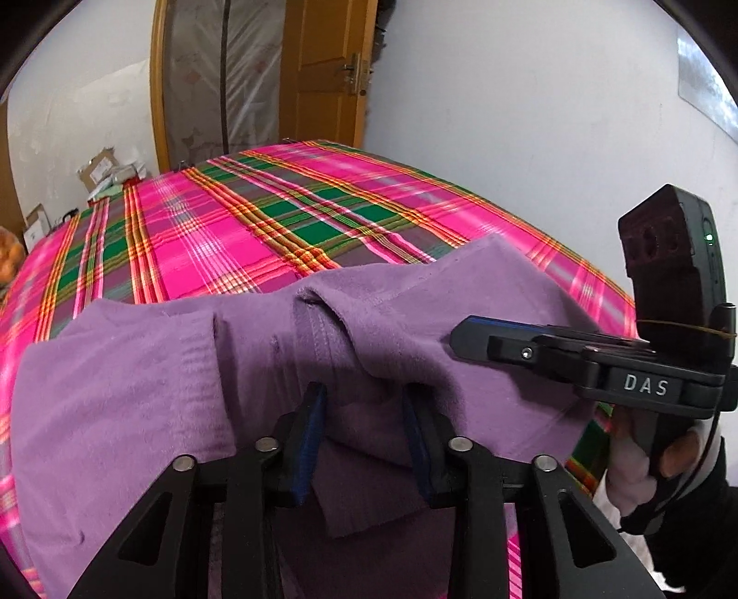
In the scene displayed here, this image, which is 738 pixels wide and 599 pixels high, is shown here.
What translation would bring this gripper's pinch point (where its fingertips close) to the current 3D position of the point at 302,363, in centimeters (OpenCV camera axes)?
(-2.9, -1.4, -0.5)

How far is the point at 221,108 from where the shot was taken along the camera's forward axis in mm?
1274

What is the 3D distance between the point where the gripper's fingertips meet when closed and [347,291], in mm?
66

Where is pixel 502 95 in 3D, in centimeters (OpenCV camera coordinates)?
(44.5, -73.2, 64.7)

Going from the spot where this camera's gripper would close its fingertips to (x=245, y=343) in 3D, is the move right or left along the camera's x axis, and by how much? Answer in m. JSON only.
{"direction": "left", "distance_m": 0.060}

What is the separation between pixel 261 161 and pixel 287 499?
54.9cm

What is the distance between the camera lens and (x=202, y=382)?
0.108 meters

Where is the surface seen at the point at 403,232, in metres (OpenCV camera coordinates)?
(0.036, -0.084, 0.273)

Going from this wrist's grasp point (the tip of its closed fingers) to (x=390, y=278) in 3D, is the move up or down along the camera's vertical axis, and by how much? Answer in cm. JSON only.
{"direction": "up", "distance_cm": 6.0}

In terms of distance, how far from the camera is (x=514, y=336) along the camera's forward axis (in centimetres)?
12.3

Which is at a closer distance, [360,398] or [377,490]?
[377,490]

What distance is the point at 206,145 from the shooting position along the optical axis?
1380mm

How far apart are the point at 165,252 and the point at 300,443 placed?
0.254 m

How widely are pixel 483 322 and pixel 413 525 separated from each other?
102mm

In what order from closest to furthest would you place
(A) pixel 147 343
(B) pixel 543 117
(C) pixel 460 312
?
(A) pixel 147 343, (C) pixel 460 312, (B) pixel 543 117

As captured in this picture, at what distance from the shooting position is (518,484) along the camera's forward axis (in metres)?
0.062

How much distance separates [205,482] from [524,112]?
104.8 centimetres

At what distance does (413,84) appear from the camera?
0.883 metres

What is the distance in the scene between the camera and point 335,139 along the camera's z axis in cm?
106.5

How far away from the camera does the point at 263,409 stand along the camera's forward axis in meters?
0.112

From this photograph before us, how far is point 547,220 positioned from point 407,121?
0.727 metres

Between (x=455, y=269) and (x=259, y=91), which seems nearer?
(x=455, y=269)

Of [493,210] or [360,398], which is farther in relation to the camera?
[493,210]

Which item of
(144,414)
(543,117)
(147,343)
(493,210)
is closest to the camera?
(144,414)

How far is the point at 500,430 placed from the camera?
4.75 inches

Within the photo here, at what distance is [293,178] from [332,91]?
0.943 m

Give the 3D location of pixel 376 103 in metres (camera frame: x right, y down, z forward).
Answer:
(0.042, -1.031, 1.095)
